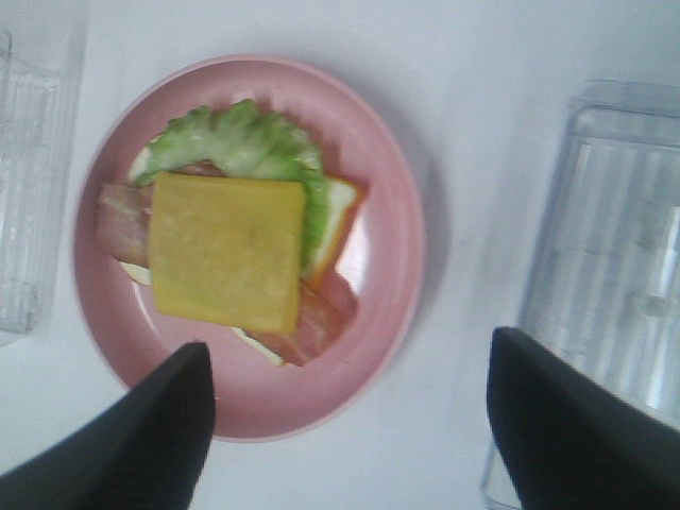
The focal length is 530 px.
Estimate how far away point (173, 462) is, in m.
0.10
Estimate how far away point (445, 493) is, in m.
0.30
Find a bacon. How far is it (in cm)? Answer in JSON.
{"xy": [320, 321], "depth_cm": 27.6}
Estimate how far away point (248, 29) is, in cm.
31.1
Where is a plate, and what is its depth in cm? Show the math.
Pixel: (268, 401)
Edges: (97, 154), (405, 332)
Size in the image = sqrt((405 - 97)^2 + (332 - 154)^2) = 356 px
Actual size ≈ 19.7 cm
Distance = focal length * actual size / size in the image = 530 * 19.7 / 356 = 29.3 cm
